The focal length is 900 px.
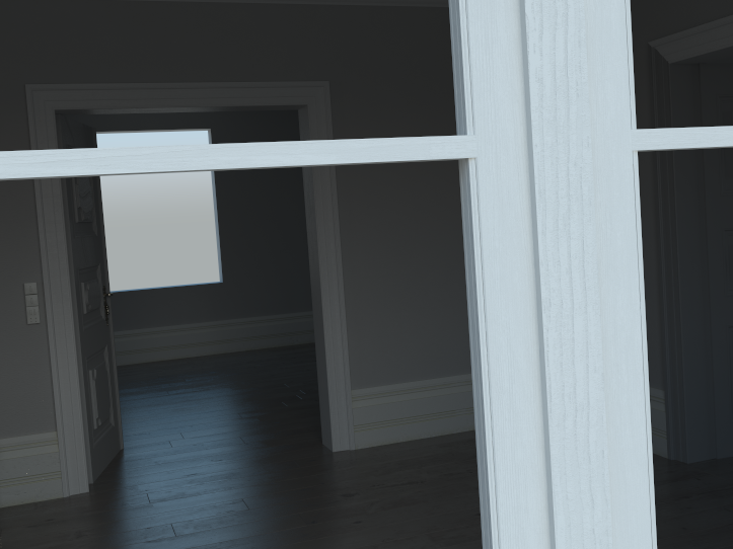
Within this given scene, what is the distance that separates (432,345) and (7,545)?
8.55ft

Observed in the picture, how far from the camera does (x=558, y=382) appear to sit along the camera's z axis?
2.34 feet

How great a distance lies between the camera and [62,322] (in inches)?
193

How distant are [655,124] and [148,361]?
6.51m

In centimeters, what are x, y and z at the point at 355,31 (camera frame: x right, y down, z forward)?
(-7, -145, 536)

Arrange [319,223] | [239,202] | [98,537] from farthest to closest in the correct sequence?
[239,202] > [319,223] > [98,537]

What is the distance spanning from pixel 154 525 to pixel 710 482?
268 centimetres

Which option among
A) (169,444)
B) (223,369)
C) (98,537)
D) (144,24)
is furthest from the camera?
(223,369)

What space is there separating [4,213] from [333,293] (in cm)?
184

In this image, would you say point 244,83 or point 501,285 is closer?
point 501,285

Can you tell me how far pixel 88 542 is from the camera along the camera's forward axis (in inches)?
164

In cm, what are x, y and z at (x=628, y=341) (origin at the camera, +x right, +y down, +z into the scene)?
(22, 6, 74)

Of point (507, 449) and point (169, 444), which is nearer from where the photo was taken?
point (507, 449)

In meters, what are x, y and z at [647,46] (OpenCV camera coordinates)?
(1.48, -1.20, 4.66)

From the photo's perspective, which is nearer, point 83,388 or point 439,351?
point 83,388

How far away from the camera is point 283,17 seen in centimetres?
522

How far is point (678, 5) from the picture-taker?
4397 millimetres

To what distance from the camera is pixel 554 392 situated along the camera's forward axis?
712 mm

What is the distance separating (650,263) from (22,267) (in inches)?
132

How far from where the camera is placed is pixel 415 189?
217 inches

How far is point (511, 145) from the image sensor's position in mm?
701

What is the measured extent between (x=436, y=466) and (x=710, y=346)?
160 cm

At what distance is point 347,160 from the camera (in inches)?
25.9
